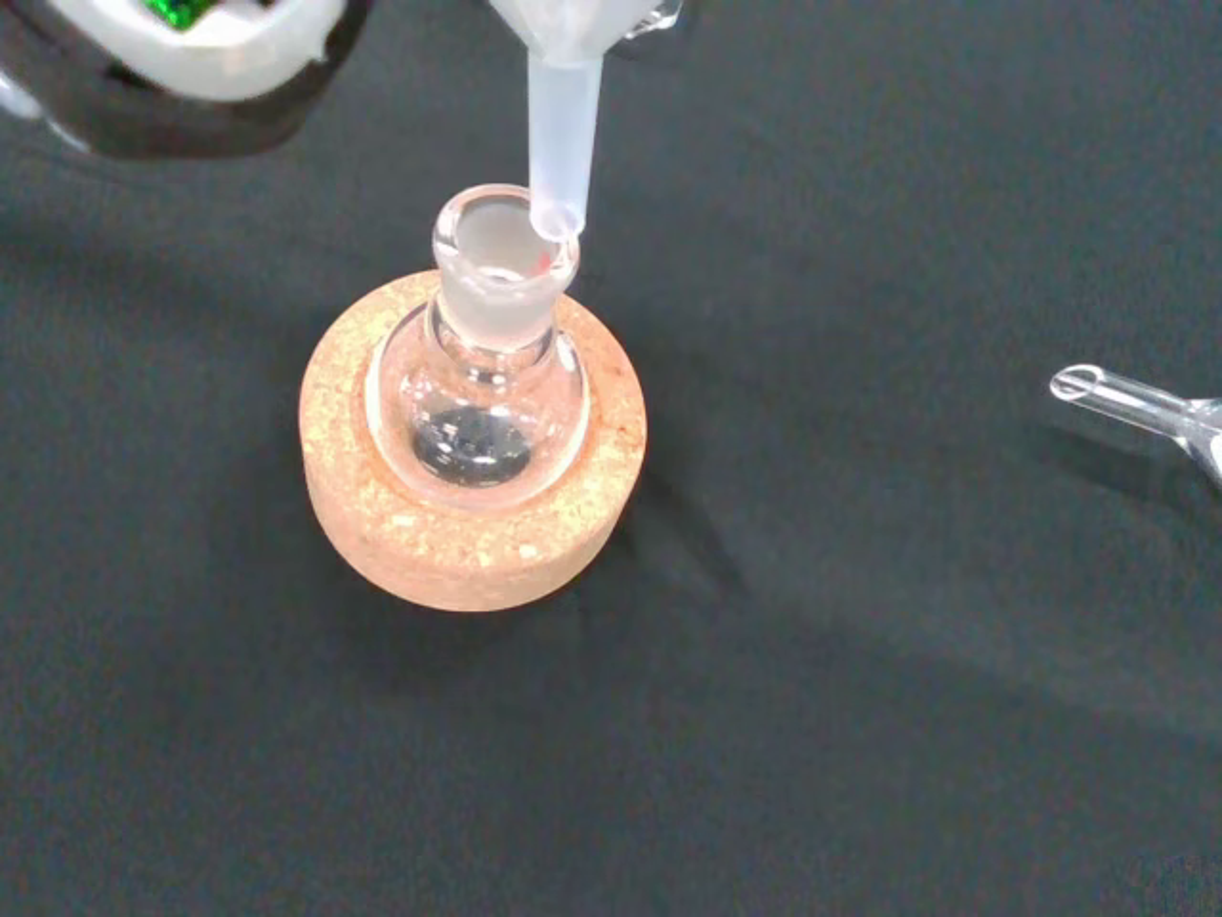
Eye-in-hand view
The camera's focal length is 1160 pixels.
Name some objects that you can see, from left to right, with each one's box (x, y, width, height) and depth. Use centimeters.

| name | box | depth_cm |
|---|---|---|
| cork ring stand | [300, 271, 345, 340] | 25.0 |
| clear glass flask | [365, 185, 225, 327] | 24.3 |
| clear glass tube | [1050, 365, 140, 74] | 32.7 |

